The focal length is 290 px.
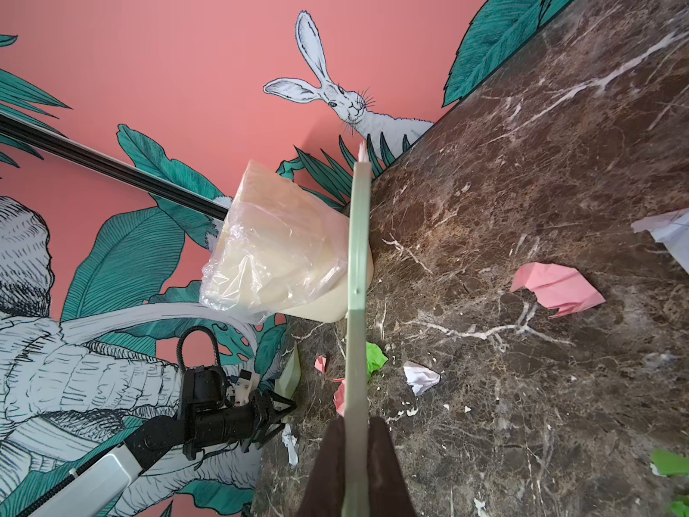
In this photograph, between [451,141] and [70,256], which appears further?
[70,256]

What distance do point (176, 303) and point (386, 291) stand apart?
62.3 centimetres

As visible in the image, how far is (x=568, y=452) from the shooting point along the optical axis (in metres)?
0.224

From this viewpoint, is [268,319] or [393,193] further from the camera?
[268,319]

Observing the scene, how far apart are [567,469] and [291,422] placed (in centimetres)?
56.8

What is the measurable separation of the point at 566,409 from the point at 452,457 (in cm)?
13.1

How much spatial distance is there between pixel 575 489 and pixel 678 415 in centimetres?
8.8

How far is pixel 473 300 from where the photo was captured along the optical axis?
1.142 ft

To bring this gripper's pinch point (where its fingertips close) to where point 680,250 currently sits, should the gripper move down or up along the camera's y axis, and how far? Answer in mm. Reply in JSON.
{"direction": "up", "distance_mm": 59}

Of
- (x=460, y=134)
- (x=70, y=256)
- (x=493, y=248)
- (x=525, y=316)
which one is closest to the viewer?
(x=525, y=316)

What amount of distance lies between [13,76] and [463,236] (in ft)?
3.157

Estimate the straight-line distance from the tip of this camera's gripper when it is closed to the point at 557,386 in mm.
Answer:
246

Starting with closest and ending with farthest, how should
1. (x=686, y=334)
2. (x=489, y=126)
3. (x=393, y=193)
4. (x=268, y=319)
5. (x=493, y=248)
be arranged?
(x=686, y=334) → (x=493, y=248) → (x=489, y=126) → (x=393, y=193) → (x=268, y=319)

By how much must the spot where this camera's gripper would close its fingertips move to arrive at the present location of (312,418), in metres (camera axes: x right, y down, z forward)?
(-0.066, 0.256, 0.496)

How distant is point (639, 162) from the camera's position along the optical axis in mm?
249

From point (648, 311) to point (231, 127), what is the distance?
2.462 feet

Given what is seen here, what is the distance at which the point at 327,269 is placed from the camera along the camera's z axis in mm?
477

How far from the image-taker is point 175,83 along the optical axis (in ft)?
2.006

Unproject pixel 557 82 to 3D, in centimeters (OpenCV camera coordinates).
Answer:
(25.6, -19.7, 34.5)

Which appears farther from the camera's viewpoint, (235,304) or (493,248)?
(235,304)

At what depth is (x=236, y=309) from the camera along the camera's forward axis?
47.1cm

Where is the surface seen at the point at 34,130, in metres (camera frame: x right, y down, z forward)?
(-0.773, -0.300, 0.761)

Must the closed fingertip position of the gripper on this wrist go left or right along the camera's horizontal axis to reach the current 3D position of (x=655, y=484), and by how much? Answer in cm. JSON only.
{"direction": "right", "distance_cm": 20.6}

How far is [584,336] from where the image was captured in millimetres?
241

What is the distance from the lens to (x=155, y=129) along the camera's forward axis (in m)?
0.722

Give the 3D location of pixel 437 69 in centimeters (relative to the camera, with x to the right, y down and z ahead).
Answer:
(16.1, -30.3, 50.4)

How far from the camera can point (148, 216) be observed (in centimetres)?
84.7
